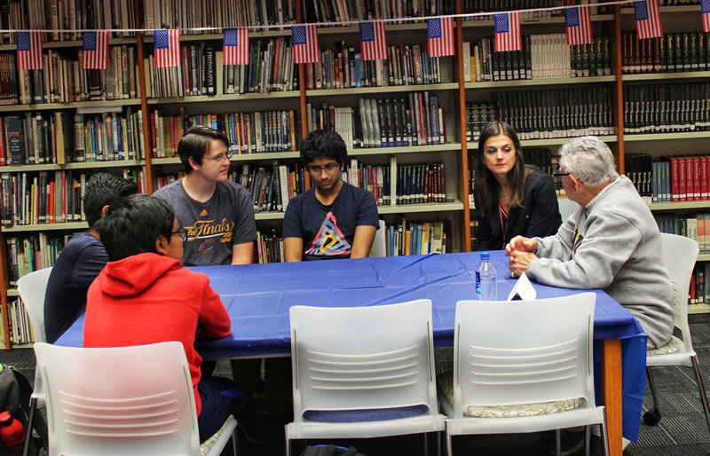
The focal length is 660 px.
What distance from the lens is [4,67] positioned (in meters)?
4.18

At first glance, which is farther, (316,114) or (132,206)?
(316,114)

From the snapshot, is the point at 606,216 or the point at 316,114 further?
the point at 316,114

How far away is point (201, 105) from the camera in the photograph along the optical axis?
176 inches

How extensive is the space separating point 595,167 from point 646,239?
1.08ft

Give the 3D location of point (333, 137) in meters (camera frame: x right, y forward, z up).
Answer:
(-0.11, 3.39, 0.47)

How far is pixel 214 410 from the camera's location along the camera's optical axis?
2148mm

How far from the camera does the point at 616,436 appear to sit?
2.27 metres

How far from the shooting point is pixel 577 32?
3.92 meters

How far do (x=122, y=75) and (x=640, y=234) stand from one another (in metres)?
3.27

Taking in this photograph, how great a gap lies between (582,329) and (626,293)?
53cm

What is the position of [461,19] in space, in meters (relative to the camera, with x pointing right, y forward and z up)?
(0.67, 4.12, 1.31)

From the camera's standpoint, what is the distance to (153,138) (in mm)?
4277

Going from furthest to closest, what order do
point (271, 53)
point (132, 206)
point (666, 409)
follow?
point (271, 53), point (666, 409), point (132, 206)

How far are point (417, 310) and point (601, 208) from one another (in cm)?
91

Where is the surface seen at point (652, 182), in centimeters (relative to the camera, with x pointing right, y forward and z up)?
(196, 434, 30)

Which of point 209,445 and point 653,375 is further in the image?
point 653,375

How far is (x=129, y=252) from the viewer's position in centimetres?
202

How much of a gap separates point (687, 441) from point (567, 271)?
991 mm

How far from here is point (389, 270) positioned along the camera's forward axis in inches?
115

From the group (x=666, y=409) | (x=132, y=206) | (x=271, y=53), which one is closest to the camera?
(x=132, y=206)

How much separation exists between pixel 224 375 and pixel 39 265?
1.58 m

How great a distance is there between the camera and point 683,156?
4.39 m
